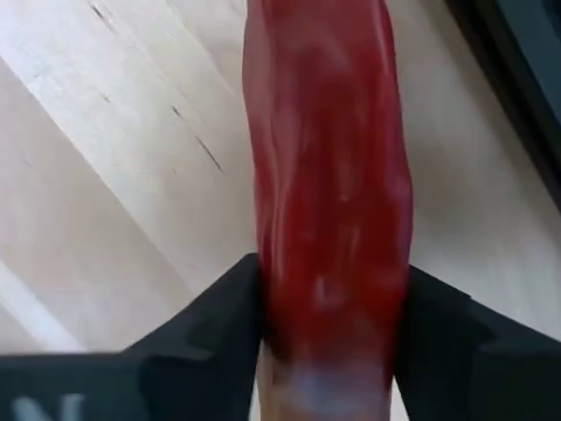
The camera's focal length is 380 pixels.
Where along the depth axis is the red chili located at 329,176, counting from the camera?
0.073 metres, roughly.

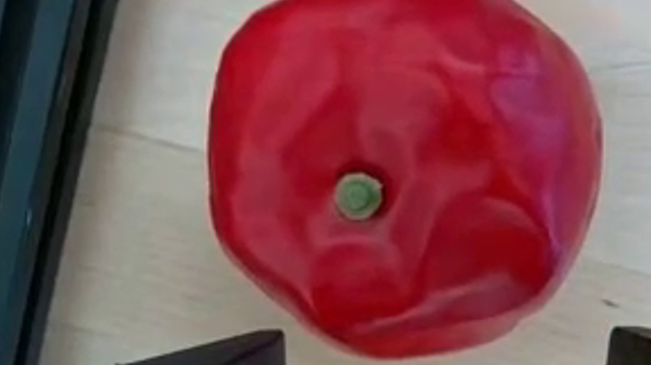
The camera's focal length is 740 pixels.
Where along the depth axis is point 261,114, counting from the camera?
0.111 metres, roughly.

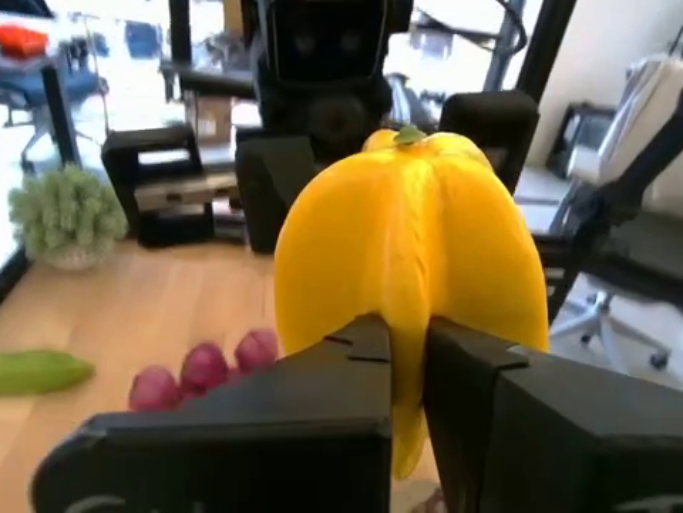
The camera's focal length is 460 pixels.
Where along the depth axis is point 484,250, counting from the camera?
0.104 metres, roughly.

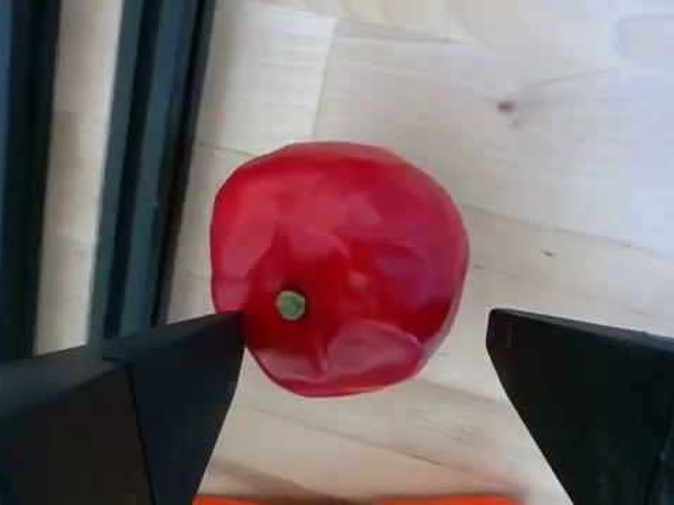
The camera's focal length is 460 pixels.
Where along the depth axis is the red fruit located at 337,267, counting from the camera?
0.092 metres, roughly.

